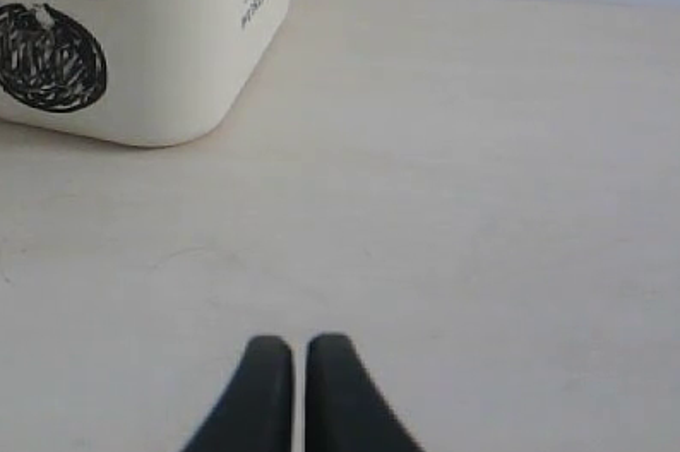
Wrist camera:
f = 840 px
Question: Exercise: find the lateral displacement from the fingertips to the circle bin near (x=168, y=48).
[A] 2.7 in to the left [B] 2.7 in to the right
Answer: A

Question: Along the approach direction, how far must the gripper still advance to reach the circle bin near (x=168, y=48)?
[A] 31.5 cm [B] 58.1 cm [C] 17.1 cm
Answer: A

